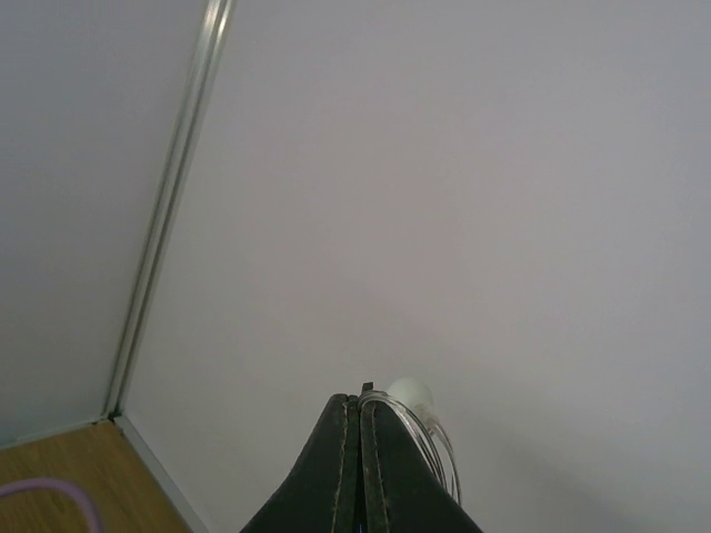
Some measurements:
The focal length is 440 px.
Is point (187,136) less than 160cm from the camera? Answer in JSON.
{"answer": true}
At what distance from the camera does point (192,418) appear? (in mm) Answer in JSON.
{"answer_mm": 720}
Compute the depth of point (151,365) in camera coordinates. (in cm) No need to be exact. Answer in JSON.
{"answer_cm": 80}
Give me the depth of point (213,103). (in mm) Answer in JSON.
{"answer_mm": 691}
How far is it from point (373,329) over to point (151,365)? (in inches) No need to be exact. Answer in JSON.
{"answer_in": 20}
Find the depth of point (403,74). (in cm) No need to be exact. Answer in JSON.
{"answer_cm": 49}
